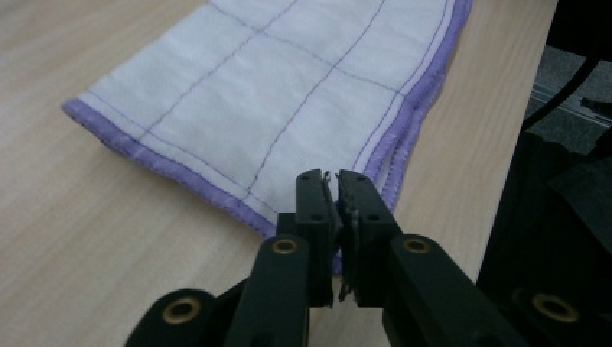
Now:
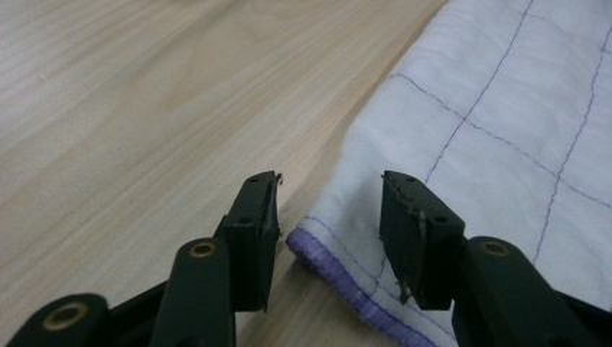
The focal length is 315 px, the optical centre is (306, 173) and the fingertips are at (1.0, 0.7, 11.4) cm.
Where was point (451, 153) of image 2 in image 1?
[240, 53]
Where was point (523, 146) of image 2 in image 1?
[304, 45]
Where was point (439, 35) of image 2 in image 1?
out of view
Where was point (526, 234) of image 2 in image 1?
[288, 101]
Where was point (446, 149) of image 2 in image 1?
[237, 51]
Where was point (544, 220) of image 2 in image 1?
[308, 91]
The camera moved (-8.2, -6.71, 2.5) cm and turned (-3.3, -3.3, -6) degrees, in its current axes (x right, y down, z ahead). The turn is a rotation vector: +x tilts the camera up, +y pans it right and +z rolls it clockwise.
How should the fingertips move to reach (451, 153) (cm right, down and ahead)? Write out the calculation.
Match in image 1: (240, 53)
Lens distortion: small
Without the rotation = (240, 53) rotated by (3.3, 3.3, 6) degrees = (271, 28)
Disparity in x = 271 - 451 = -180 px
Pixels from centre = 271 - 306 = -35 px
Depth = (focal length * move right - pixels from centre * move ahead) / disparity = (315 * (-8.2) - (-35) * 2.5) / (-180) = (-2583 - (-87.5)) / (-180) = -2495.5 / (-180) = 13.9 cm
Right of the camera = (x - centre x) * depth / focal length = (451 - 306) * 13.9 / 315 = 6.4 cm
Down from the camera = (y - centre y) * depth / focal length = (153 - 173) * 13.9 / 315 = -0.9 cm
From the fingertips = (right, down, depth) - fingertips = (6.4, -0.9, 13.9) - (1.0, 0.7, 11.4) = (5.4, -1.6, 2.5) cm
Between the fingers? no
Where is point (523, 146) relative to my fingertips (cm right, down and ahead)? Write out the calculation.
Match in image 1: (304, 45)
Lens distortion: small
Without the rotation = (304, 45) rotated by (3.3, 3.3, 6) degrees = (337, 24)
Disparity in x = 337 - 523 = -186 px
Pixels from centre = 337 - 306 = 31 px
Depth = (focal length * move right - pixels from centre * move ahead) / disparity = (315 * (-8.2) - 31 * 2.5) / (-186) = (-2583 - 77.5) / (-186) = -2660.5 / (-186) = 14.3 cm
Right of the camera: about 10.0 cm
Down from the camera: about -1.2 cm
From the fingertips = (right, down, depth) - fingertips = (10.0, -1.2, 14.3) - (1.0, 0.7, 11.4) = (9.0, -1.9, 2.9) cm
Between the fingers? no
